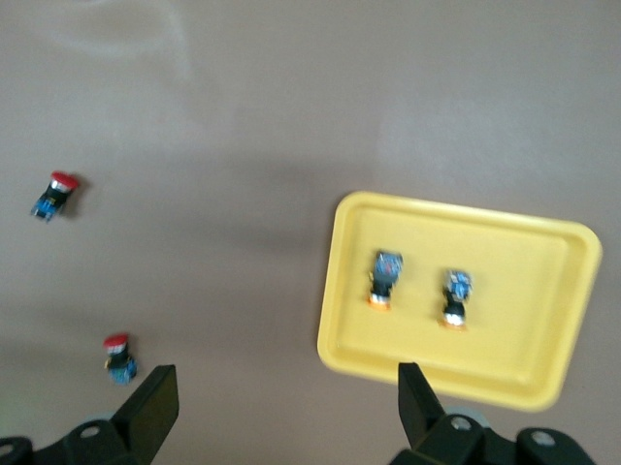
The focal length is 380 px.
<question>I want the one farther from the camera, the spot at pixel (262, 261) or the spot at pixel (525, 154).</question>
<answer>spot at pixel (262, 261)</answer>
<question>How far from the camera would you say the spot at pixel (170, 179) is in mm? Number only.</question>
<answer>573</answer>
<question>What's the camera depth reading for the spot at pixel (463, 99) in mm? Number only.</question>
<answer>479</answer>
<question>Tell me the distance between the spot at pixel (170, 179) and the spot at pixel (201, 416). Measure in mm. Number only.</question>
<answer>406</answer>
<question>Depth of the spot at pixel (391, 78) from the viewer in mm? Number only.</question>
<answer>490</answer>
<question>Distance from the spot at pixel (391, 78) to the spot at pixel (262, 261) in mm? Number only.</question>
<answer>314</answer>
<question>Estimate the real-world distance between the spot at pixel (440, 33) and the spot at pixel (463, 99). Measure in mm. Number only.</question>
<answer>87</answer>
